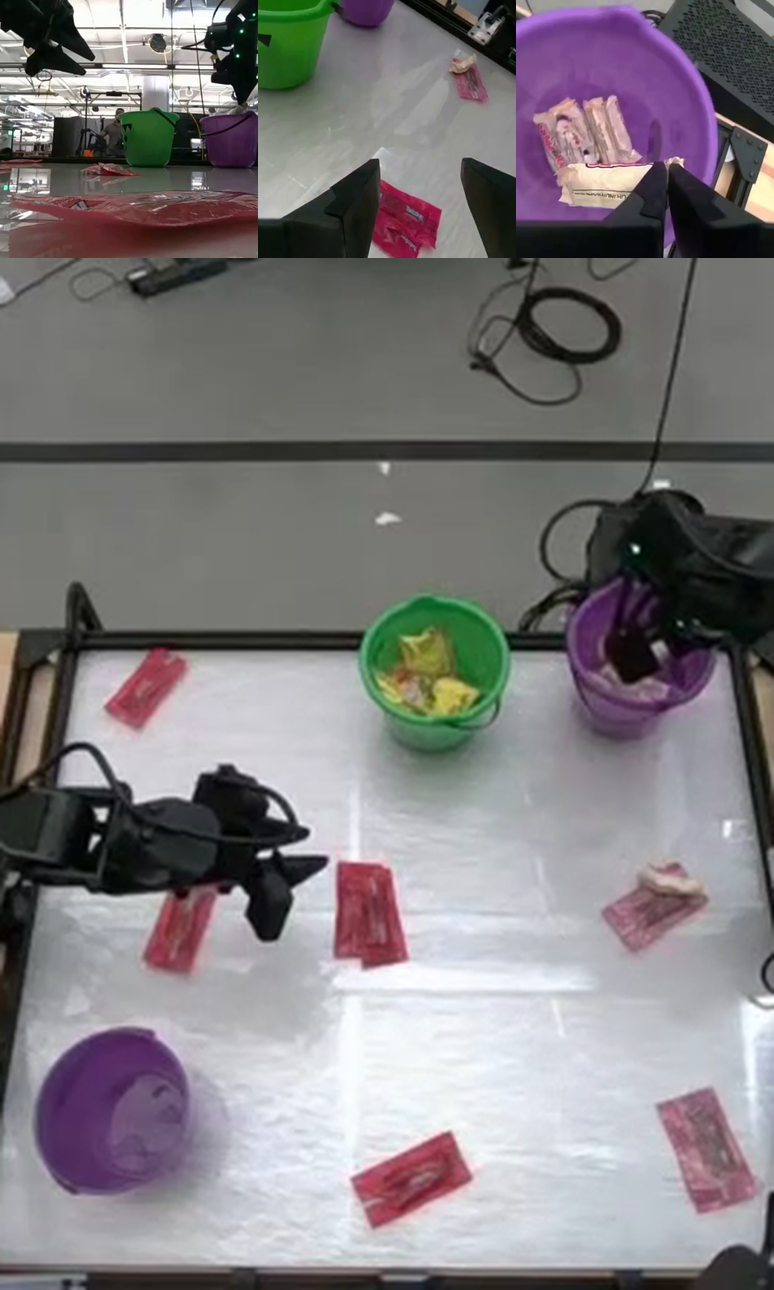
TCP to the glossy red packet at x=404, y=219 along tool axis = 12 centimetres.
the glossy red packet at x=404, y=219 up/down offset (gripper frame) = 13 centimetres down.
